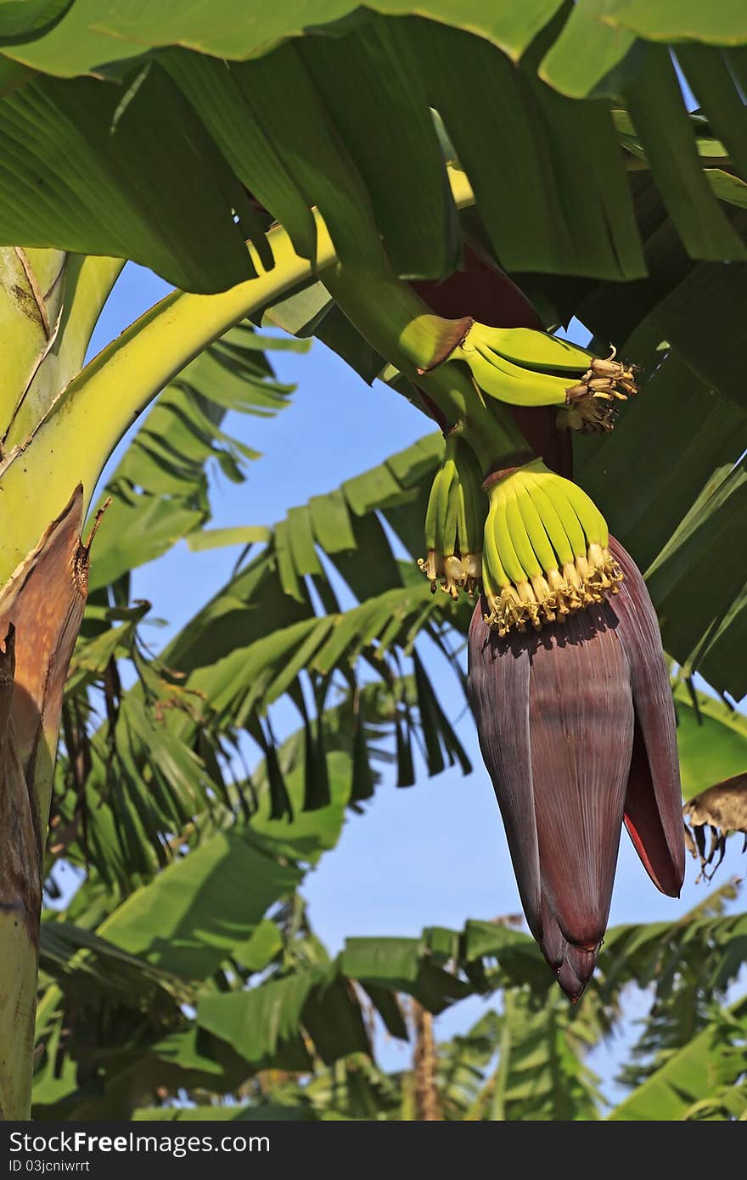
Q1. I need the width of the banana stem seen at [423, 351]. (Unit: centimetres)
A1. 5.2 centimetres, roughly.

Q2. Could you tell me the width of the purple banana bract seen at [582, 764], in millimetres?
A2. Best guess: 110 millimetres.

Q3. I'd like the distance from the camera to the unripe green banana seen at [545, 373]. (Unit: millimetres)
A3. I'd estimate 1062 millimetres.

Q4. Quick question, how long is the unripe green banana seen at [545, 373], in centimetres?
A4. I'd put the unripe green banana seen at [545, 373] at 10.6 centimetres.

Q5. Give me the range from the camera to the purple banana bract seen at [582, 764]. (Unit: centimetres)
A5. 99.2 centimetres from the camera.

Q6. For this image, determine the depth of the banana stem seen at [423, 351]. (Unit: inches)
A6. Roughly 41.8 inches from the viewpoint.

